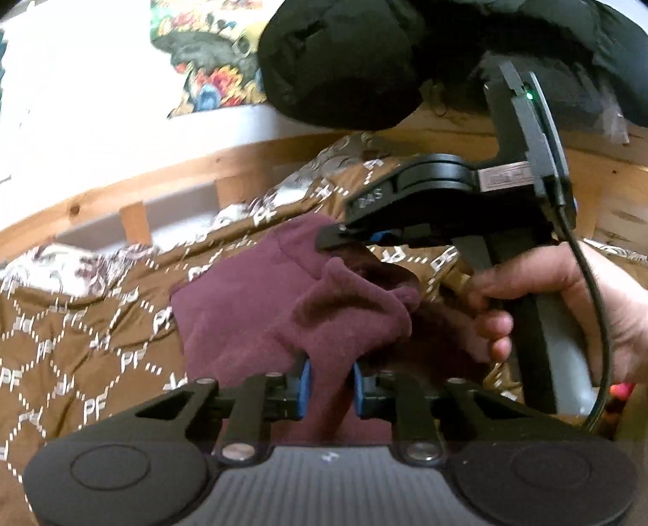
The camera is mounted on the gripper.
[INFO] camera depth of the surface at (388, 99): 392 millimetres
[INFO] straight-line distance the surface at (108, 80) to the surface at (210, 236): 408 millimetres
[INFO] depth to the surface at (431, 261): 348 millimetres
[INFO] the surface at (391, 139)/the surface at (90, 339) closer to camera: The surface at (90, 339)
